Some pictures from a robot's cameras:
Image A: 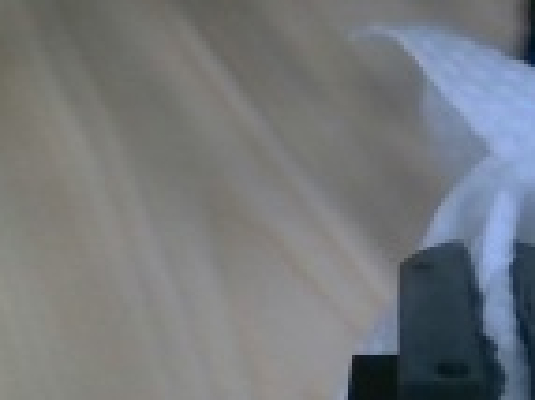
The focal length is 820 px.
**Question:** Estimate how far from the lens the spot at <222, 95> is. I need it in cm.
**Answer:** About 16.2 cm.

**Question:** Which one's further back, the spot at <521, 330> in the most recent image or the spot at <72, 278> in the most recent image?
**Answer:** The spot at <72, 278> in the most recent image.

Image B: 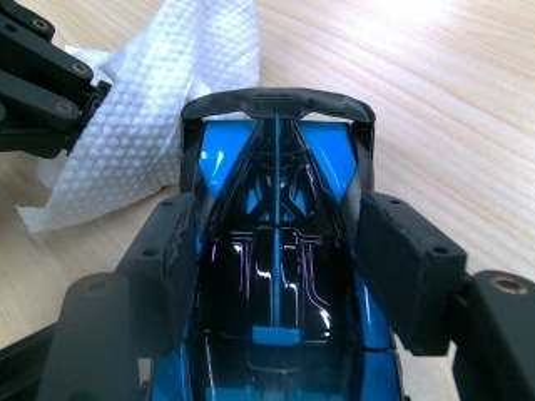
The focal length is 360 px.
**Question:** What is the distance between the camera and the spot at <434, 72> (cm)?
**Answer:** About 18.8 cm.

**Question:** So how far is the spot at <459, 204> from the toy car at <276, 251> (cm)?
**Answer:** About 9.3 cm.

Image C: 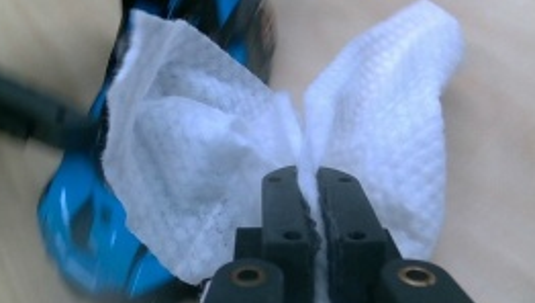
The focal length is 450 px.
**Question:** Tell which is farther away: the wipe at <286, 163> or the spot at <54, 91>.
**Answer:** The spot at <54, 91>.

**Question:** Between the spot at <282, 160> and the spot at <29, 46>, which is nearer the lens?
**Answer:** The spot at <282, 160>.

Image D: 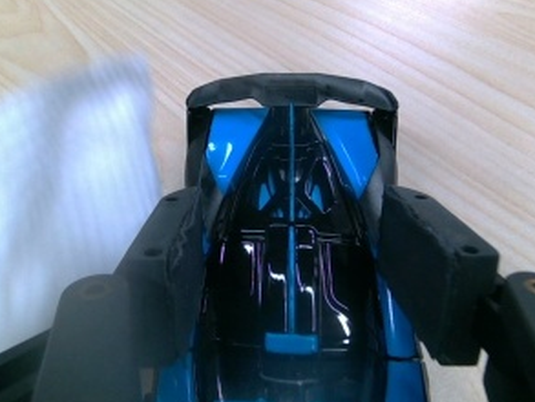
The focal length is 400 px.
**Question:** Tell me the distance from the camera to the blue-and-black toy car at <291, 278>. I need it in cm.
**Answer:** About 8.5 cm.

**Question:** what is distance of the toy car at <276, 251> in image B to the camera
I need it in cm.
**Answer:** About 8.9 cm.

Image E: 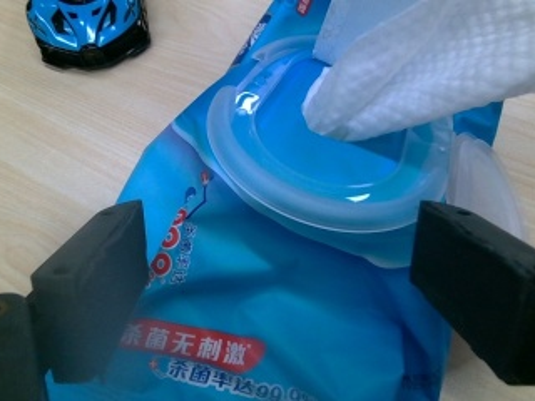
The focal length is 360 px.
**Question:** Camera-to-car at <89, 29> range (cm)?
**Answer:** About 20.1 cm.

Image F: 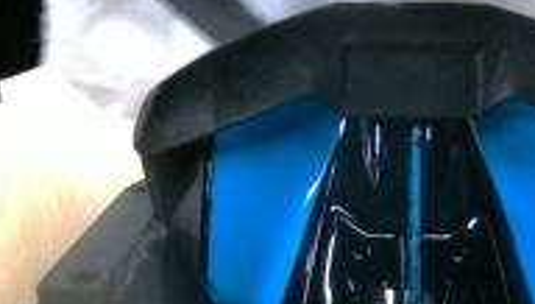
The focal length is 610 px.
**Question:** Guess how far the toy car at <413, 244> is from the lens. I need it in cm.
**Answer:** About 7.3 cm.

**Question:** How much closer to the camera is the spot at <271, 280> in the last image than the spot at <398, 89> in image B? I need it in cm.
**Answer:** 10.7 cm.

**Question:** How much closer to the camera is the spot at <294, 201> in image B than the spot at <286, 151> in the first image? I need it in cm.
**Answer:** 5.2 cm.

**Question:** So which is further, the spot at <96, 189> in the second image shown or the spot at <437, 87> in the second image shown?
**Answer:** The spot at <437, 87> in the second image shown.

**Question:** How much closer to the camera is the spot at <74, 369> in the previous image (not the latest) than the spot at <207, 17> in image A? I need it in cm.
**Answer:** 11.5 cm.

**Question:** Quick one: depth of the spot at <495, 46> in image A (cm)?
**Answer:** About 14.9 cm.

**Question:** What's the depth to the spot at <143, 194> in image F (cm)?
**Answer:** About 9.0 cm.

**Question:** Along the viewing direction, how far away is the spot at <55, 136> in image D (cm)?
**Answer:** About 16.9 cm.

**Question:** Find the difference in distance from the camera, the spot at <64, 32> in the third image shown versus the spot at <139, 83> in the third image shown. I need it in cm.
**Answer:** About 16.0 cm.

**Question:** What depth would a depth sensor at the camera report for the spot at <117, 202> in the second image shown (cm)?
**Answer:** About 13.5 cm.

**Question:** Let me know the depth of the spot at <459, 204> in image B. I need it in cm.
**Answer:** About 14.6 cm.

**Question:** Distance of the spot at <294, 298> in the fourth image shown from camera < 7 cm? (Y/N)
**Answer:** N.

